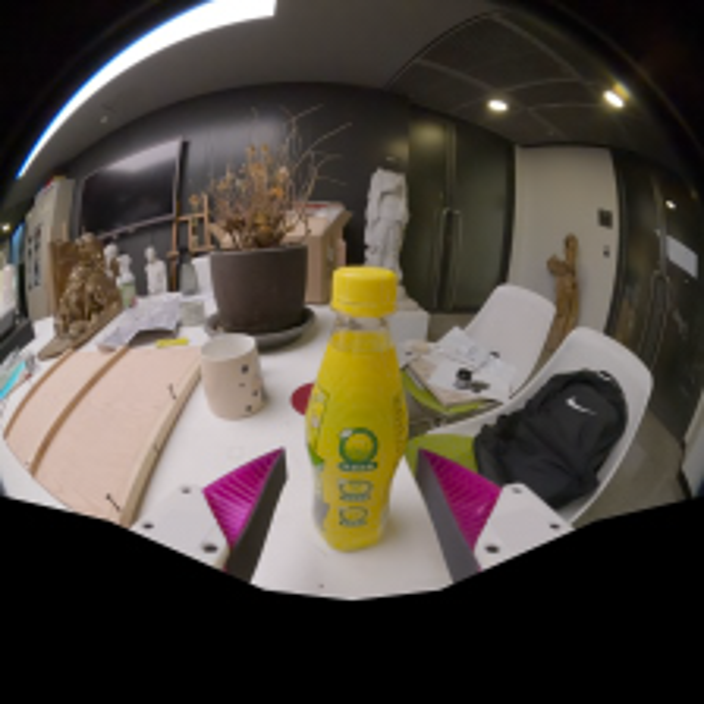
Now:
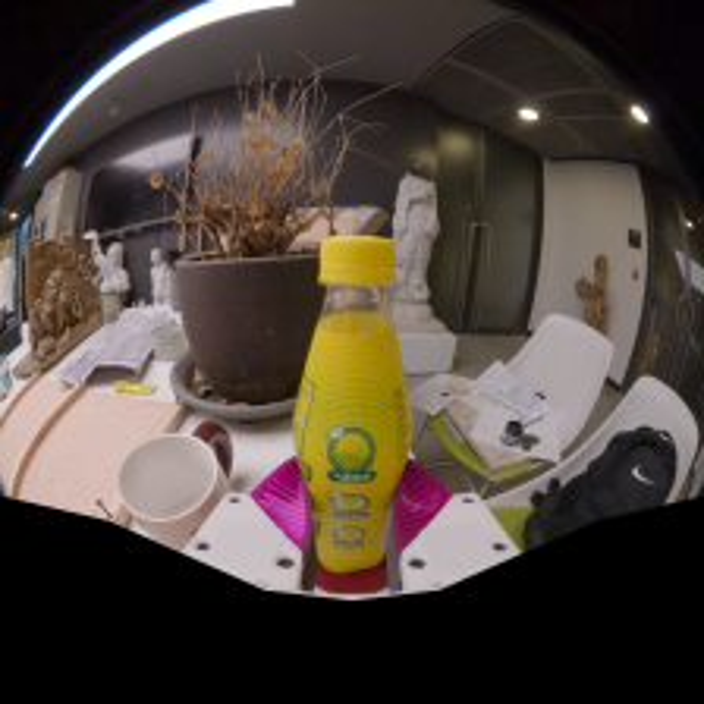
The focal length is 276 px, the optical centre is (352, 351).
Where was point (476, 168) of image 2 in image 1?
[447, 157]
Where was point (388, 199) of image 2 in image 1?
[360, 192]
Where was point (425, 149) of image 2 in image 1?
[397, 142]
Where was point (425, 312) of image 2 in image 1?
[398, 292]
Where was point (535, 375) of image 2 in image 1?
[490, 337]
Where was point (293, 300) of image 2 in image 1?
[286, 272]
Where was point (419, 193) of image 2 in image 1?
[390, 185]
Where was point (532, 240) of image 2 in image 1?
[504, 223]
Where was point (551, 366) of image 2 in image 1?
[502, 328]
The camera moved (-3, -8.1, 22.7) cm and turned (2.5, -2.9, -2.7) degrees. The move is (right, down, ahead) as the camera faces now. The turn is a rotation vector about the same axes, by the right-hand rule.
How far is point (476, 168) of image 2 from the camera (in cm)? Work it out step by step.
Same point in image 1: (447, 157)
Lens distortion: too large to triangulate
Depth ≈ 235.0 cm
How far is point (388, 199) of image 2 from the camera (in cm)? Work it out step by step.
Same point in image 1: (360, 192)
Lens distortion: too large to triangulate
Depth ≈ 226.6 cm
